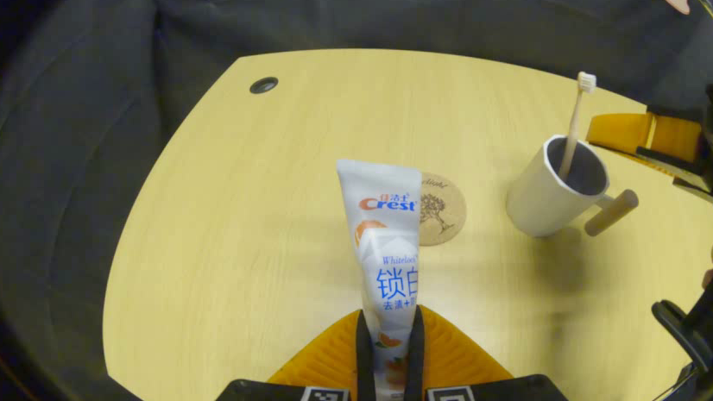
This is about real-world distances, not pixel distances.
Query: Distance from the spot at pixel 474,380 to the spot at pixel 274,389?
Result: Around 0.063 meters.
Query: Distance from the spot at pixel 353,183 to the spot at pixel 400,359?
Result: Around 0.086 meters.
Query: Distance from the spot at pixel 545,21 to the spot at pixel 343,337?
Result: Around 0.601 meters.
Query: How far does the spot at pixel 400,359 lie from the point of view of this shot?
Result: Around 0.099 meters.
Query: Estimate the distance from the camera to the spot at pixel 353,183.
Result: Approximately 0.103 meters.
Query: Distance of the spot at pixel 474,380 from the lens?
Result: Close to 0.067 meters.
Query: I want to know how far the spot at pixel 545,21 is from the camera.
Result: Roughly 0.314 meters from the viewpoint.
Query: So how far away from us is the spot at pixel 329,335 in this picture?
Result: About 0.105 meters from the camera.
